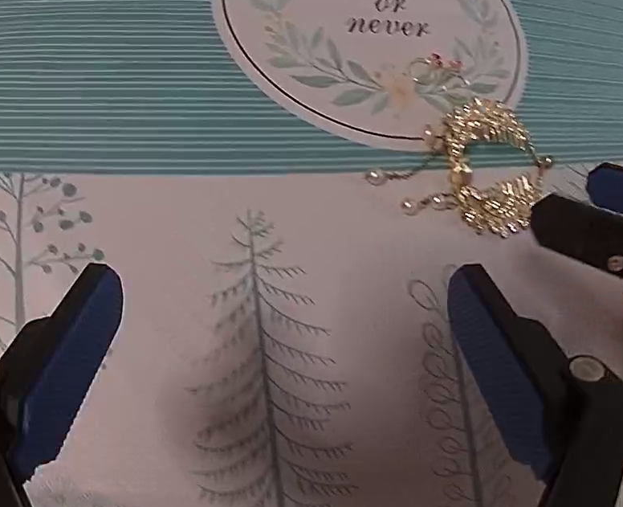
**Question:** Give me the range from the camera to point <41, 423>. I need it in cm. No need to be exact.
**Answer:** 8

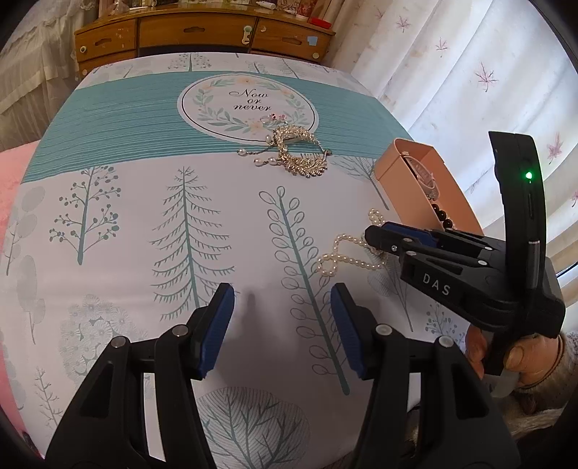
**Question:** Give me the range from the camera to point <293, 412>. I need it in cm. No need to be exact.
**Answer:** 12

